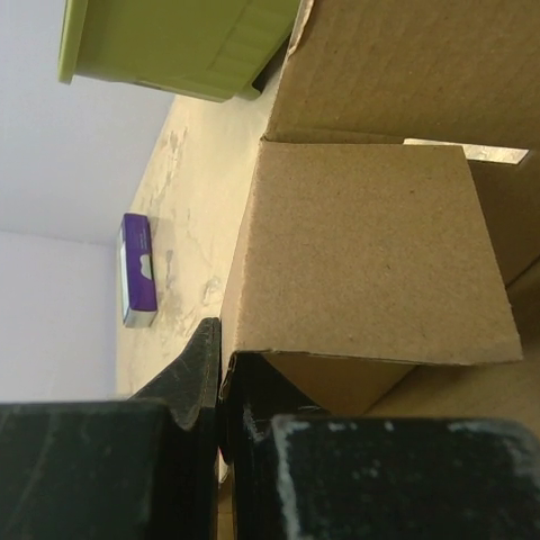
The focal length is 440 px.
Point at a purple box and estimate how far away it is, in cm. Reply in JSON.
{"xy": [135, 241], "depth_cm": 69.0}
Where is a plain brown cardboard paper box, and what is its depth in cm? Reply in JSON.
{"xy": [366, 264], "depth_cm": 9.4}
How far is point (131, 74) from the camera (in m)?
0.348
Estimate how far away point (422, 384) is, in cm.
20.1
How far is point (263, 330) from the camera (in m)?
0.088
